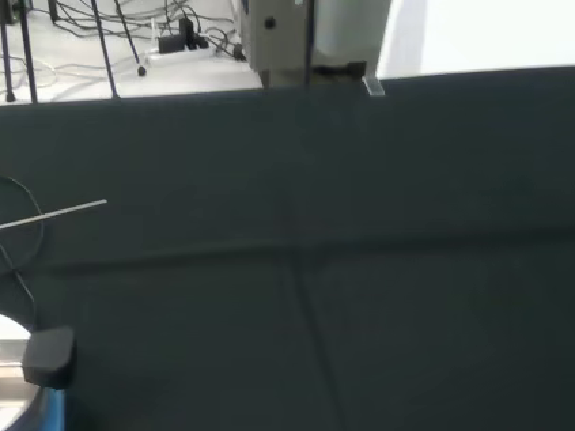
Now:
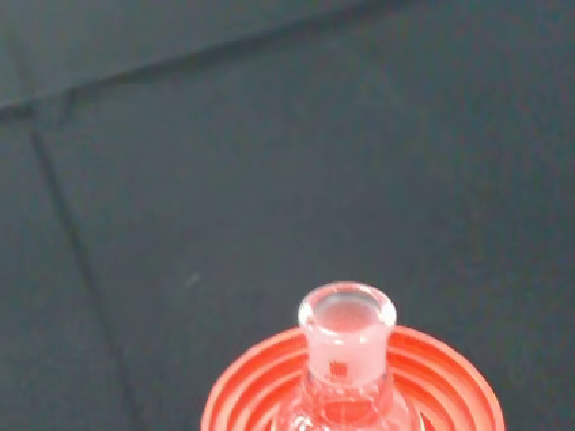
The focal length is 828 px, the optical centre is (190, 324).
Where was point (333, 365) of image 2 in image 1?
out of view
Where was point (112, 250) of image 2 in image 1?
[347, 367]
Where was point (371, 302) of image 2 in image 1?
out of view
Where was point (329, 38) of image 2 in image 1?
[506, 249]
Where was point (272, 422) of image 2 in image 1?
out of view
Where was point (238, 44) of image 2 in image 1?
[441, 237]
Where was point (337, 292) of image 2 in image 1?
out of view
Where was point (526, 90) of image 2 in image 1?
out of view
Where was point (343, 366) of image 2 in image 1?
out of view
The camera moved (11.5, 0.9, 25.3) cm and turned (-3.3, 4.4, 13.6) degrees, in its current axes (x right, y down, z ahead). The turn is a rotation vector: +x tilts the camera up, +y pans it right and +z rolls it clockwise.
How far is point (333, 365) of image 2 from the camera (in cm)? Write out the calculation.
Match in image 1: out of view, so can't triangulate
Depth ~ 23.7 cm
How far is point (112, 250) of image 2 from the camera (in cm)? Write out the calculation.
Match in image 1: (347, 367)
Lens distortion: small
Corrected for the turn = (347, 367) rotated by (3.3, -4.4, -13.6) degrees = (283, 289)
Parallax in x = 283 - 112 = 171 px
Pixels from centre = 283 - 190 = 93 px
Depth = (focal length * move right - pixels from centre * move ahead) / parallax = (828 * 11.5 - 93 * 25.3) / 171 = (9522 - 2352.9) / 171 = 7169.1 / 171 = 41.9 cm
